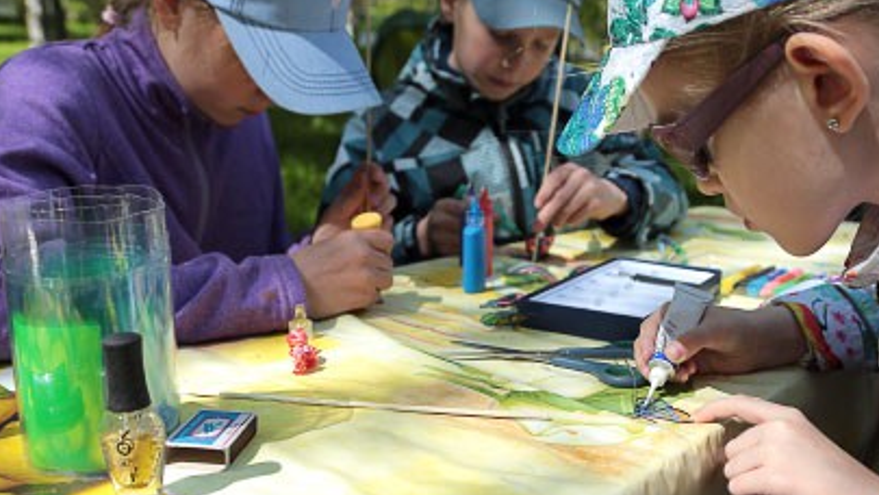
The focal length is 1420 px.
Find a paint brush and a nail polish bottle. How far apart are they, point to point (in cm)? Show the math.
Paint brush: pixel (554, 118), depth: about 131.4 cm
Nail polish bottle: pixel (131, 424), depth: about 70.3 cm
Difference across the image: about 29.6 cm
Depth difference = 131.4 - 70.3 = 61.1 cm
Total distance = sqrt(difference across the image^2 + depth difference^2) = sqrt(29.6^2 + 61.1^2) = 67.9 cm
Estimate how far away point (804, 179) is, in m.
0.79
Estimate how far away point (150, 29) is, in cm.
113.9
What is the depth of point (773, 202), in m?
0.81
